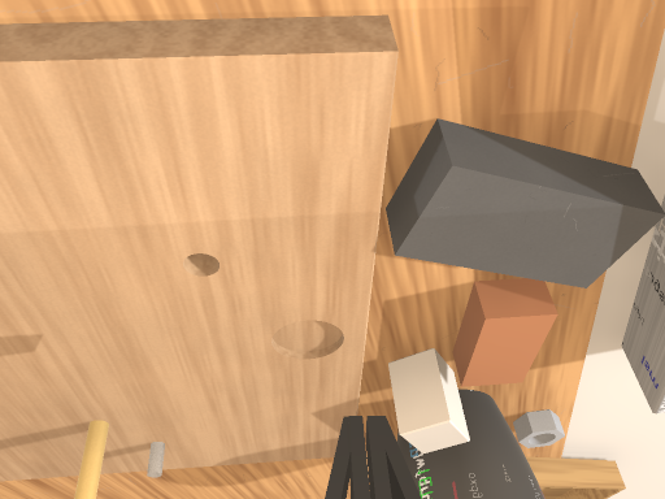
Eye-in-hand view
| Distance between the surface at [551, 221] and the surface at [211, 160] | 8.6 centimeters |
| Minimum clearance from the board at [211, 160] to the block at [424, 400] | 1.3 centimeters |
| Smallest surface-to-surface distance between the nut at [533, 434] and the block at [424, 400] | 6.3 centimeters |
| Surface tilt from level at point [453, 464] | 80 degrees |
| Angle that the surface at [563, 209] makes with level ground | 0 degrees |
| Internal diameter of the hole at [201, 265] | 1.0 centimeters |
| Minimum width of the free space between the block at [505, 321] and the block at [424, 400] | 0.5 centimeters |
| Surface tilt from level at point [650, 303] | 90 degrees |
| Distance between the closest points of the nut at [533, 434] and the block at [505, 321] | 6.5 centimeters |
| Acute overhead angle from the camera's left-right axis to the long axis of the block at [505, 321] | 90 degrees |
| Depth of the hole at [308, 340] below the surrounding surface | 0.3 centimeters |
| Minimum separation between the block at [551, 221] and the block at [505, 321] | 1.7 centimeters |
